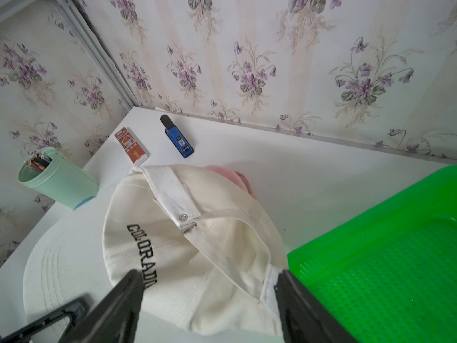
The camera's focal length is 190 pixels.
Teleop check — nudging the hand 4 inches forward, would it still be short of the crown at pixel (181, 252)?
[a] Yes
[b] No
[b]
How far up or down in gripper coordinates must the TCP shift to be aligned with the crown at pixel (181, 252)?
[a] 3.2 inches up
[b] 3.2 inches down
[b]
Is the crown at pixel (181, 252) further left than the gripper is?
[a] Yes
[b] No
[a]
